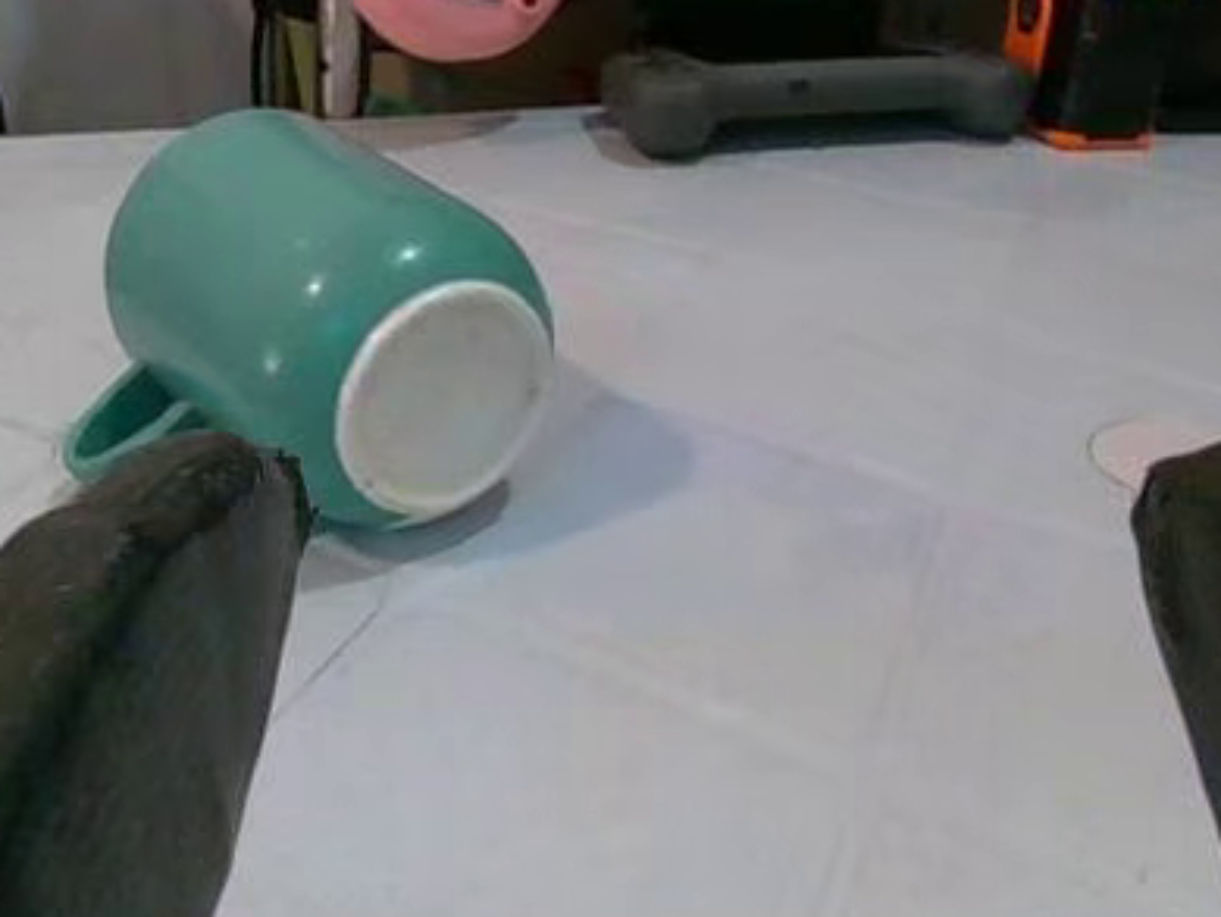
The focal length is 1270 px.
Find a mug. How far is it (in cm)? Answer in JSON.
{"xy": [324, 308], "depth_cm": 26.2}
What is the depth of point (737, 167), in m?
0.56
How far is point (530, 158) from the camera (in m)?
0.56
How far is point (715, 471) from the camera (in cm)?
33.4
